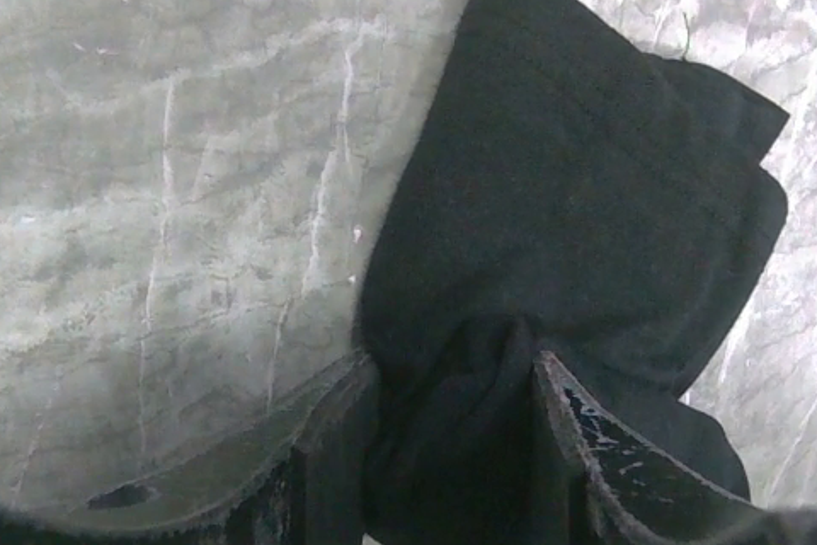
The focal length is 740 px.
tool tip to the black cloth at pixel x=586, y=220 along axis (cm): 2.5
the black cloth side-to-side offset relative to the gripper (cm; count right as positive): 2.9
